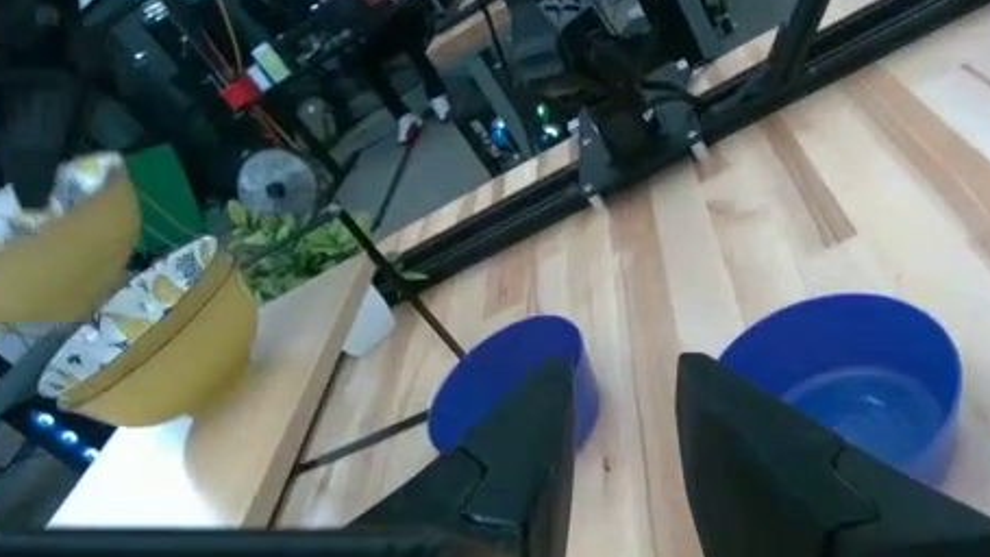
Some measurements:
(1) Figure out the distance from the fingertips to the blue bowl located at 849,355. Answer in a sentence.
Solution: It's 11.4 inches.
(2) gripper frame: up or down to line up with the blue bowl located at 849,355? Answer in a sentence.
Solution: The gripper should go down.
